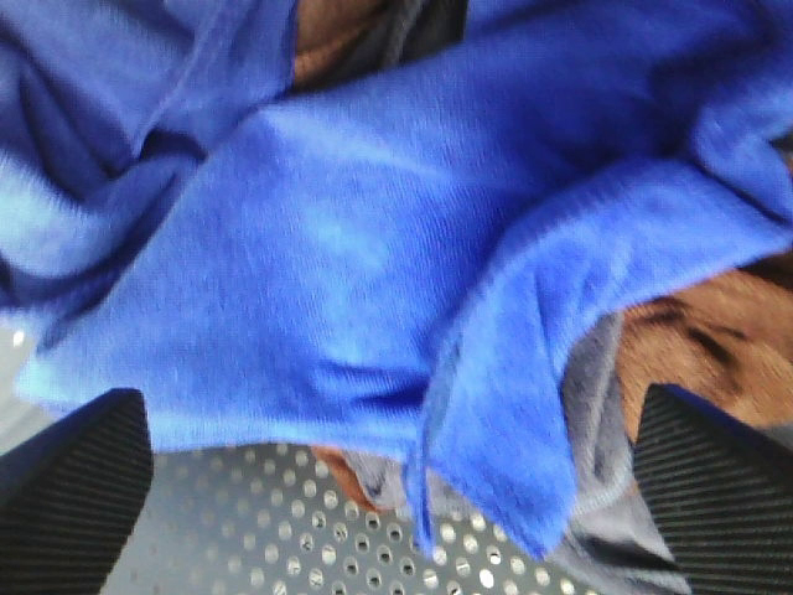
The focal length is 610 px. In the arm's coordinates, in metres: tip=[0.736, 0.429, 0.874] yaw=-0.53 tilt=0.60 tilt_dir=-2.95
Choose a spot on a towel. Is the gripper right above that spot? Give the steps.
Towel: at (345, 267)
Spot straight below the gripper: (498, 252)
Error right in the image ~ -0.049 m
Error up in the image ~ -0.027 m
Image right, in the arm's axes = (cos(yaw), sin(yaw)) = (cos(-0.53), sin(-0.53)) = (0.863, -0.506)
Image up, in the arm's axes = (-sin(yaw), cos(yaw)) = (0.506, 0.863)
Move = error right * image right + error up * image up = -0.049 * (0.863, -0.506) + (-0.027) * (0.506, 0.863) = (-0.056, 0.001) m
Target = tip + move = (0.736, 0.429) + (-0.056, 0.001) = (0.680, 0.430) m
Length of the move = sqrt((-0.056)**2 + 0.001**2) = 0.056 m
Lined up (within 0.02 m)? 0.056 >= 0.02, so no
